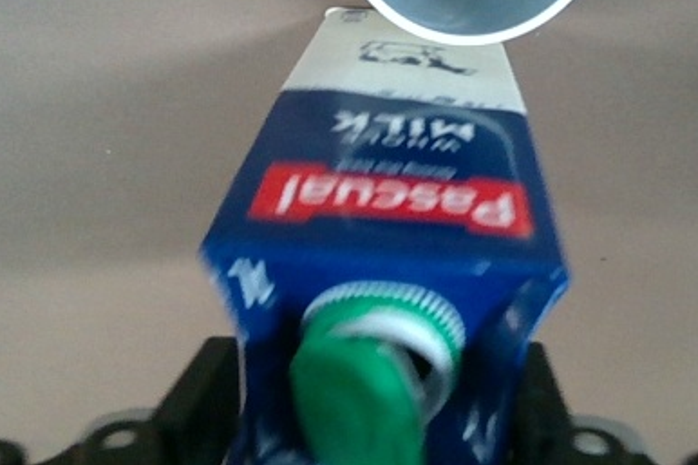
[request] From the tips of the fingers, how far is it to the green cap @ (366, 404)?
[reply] The gap is 5.1 cm.
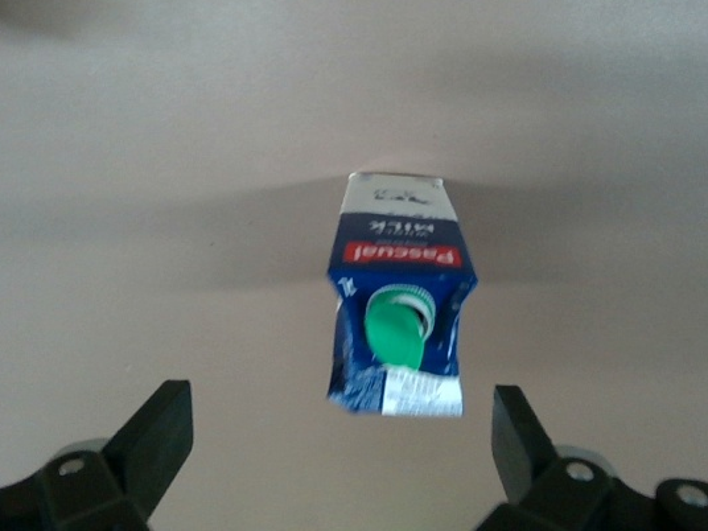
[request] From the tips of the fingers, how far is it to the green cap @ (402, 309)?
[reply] The gap is 6.9 cm.
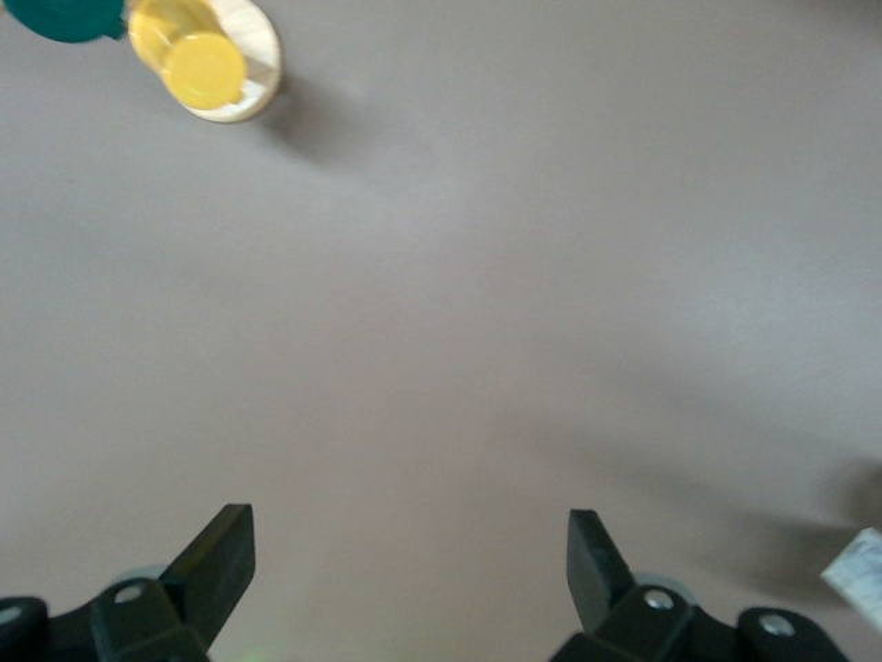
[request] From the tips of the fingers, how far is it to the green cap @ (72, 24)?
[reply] The gap is 36.8 cm.
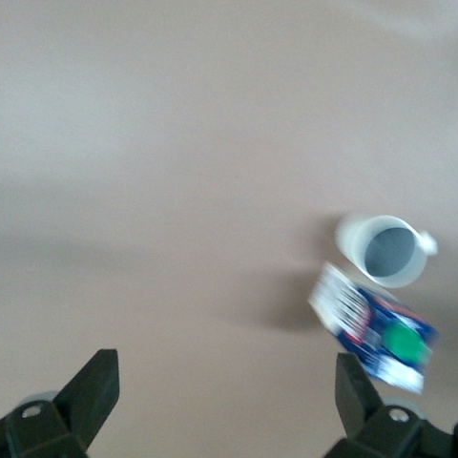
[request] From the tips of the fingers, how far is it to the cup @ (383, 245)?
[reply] The gap is 43.7 cm.
